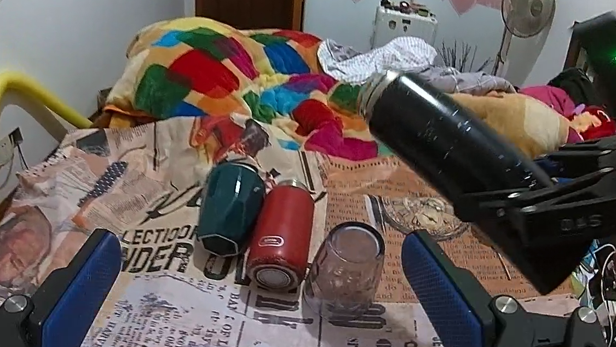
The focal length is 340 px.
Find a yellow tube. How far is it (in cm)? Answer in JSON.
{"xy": [6, 81], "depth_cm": 95.8}
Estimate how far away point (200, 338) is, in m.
0.271
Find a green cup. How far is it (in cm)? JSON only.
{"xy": [234, 185], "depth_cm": 36.3}
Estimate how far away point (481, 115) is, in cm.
69.8
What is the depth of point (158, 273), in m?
0.341
